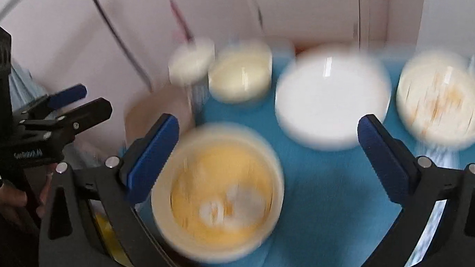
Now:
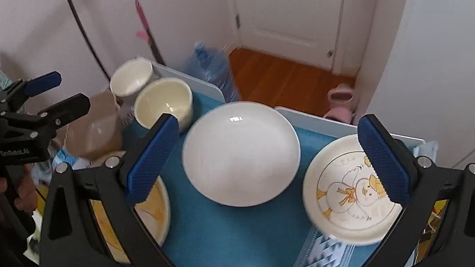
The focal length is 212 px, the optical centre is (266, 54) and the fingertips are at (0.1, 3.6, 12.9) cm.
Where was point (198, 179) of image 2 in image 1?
[297, 132]
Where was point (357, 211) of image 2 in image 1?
[448, 117]
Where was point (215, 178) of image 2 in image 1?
[313, 128]
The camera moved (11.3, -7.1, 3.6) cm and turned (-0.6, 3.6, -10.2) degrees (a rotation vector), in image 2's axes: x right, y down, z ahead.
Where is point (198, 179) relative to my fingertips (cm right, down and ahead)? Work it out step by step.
Match in image 1: (297, 132)
Lens distortion: too large to triangulate
Estimated depth ≈ 26.8 cm
Right of the camera ≈ -10.3 cm
Down from the camera ≈ 19.0 cm
From the fingertips = (right, down, depth) - fingertips = (-10.3, 19.0, 26.8) - (0.1, 3.6, 12.9) = (-10.4, 15.4, 13.9) cm
If I closed now, would that point be between the fingertips? no
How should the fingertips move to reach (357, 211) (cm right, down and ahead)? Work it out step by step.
Match in image 1: (448, 117)
Lens distortion: too large to triangulate
Estimated depth ≈ 21.7 cm
Right of the camera ≈ 12.8 cm
Down from the camera ≈ 22.1 cm
From the fingertips = (right, down, depth) - fingertips = (12.8, 22.1, 21.7) - (0.1, 3.6, 12.9) = (12.7, 18.5, 8.8) cm
If I closed now, would that point be between the fingertips? no
